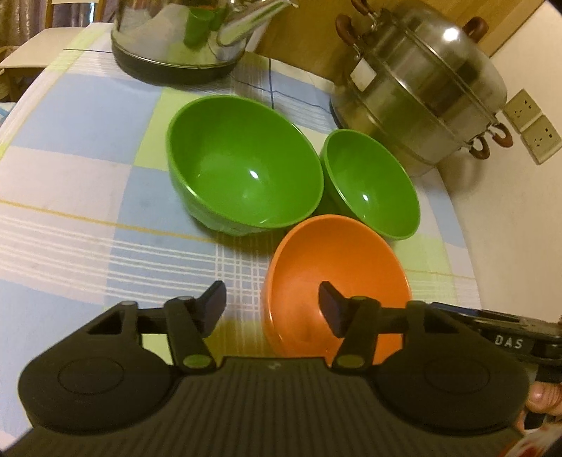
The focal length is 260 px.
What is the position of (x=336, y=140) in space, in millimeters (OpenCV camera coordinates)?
(74, -99, 295)

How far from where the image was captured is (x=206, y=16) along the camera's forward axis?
0.780 feet

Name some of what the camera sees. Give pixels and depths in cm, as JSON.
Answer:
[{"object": "orange bowl", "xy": [337, 267], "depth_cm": 25.4}]

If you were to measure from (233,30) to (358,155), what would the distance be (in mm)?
230

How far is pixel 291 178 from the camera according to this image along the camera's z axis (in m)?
0.268

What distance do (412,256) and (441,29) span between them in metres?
0.351

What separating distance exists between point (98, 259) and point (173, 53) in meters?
0.267

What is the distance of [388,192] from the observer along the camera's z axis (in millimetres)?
333

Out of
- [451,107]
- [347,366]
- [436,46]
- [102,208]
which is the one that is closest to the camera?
[347,366]

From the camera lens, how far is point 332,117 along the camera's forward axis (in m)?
0.447

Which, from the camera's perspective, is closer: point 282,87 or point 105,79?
point 105,79

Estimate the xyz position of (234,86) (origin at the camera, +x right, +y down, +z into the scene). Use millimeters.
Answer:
(-63, -219, 377)

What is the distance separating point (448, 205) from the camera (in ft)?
1.701

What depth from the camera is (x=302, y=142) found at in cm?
26.6

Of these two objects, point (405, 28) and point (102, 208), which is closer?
point (102, 208)

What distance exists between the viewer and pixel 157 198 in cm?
24.4

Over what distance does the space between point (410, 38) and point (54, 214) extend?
471 millimetres

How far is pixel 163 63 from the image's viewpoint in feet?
0.913
